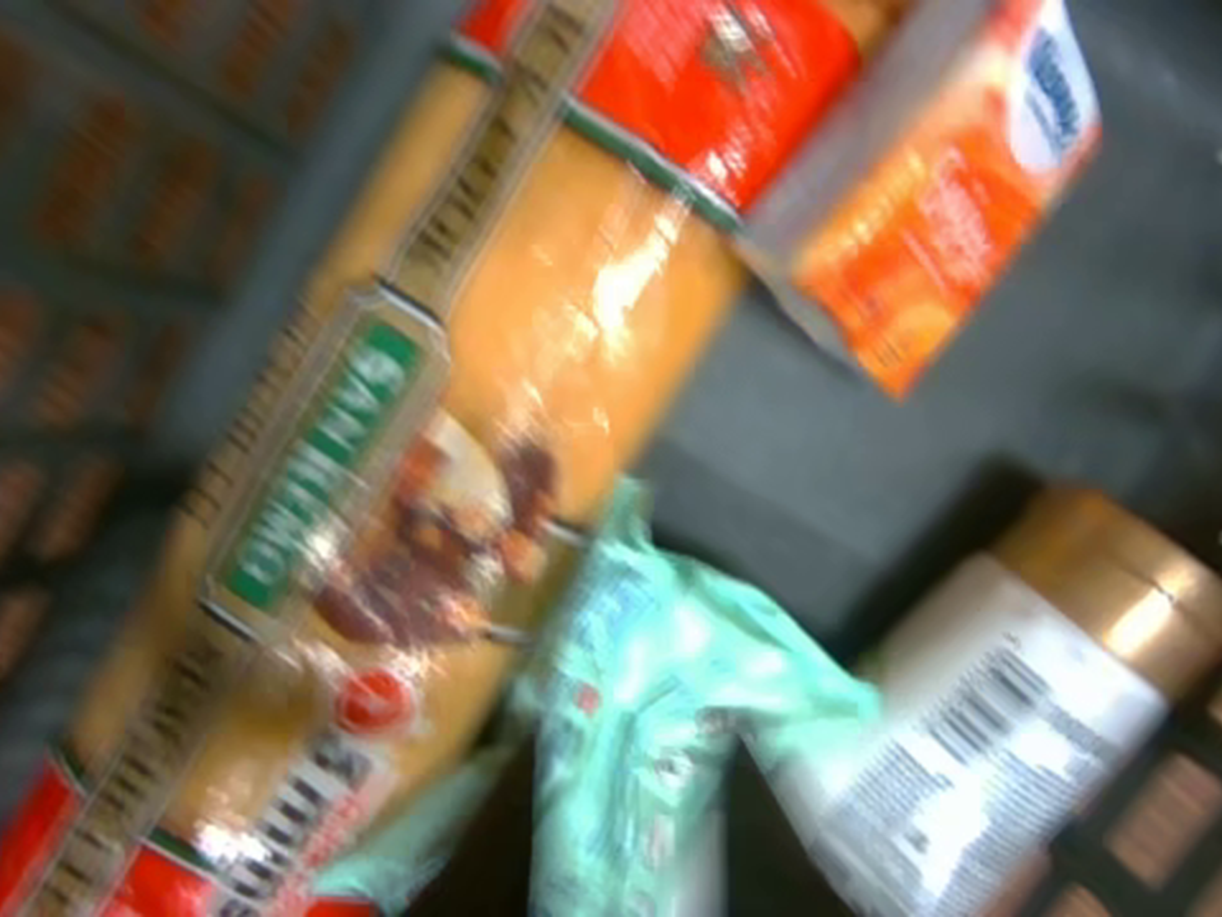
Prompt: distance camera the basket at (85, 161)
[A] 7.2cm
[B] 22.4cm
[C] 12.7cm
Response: [C]

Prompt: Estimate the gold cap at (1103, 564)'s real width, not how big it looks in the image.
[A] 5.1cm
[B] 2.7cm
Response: [B]

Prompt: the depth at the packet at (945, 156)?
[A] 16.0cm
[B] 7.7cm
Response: [A]

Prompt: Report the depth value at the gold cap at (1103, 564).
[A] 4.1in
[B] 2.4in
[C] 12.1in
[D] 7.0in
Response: [D]

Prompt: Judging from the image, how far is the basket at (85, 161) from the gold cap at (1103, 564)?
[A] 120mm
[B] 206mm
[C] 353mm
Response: [B]

